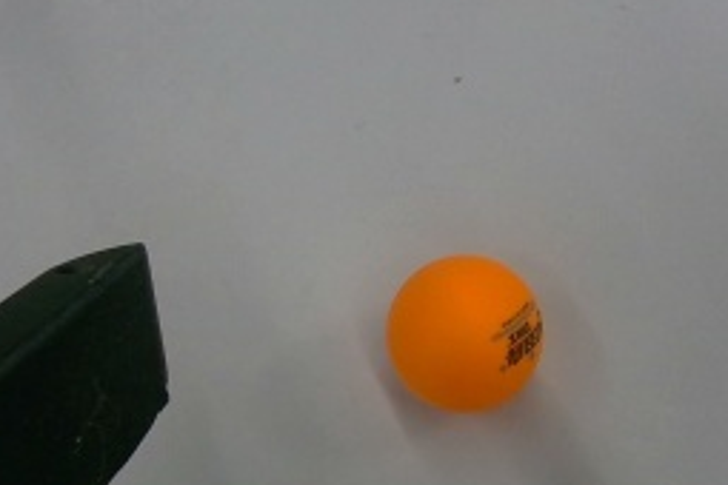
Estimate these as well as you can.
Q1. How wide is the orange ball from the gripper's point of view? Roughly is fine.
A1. 4 centimeters

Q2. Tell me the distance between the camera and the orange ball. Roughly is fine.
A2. 14 centimeters

